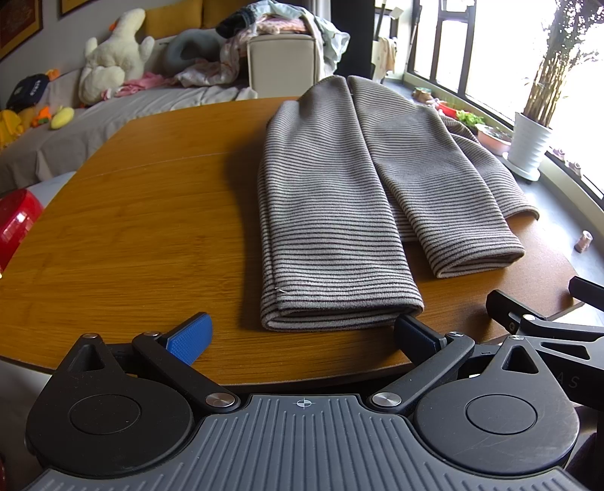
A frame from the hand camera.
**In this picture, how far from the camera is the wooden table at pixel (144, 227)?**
8.6 inches

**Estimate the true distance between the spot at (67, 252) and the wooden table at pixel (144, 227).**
3.4 inches

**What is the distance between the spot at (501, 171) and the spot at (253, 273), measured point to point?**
11.2 inches

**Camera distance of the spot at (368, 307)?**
5.8 inches

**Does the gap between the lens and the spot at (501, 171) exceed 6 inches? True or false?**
true

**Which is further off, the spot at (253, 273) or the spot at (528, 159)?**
the spot at (528, 159)

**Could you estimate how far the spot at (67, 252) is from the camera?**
7.7 inches

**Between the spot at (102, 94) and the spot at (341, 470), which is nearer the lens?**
the spot at (341, 470)

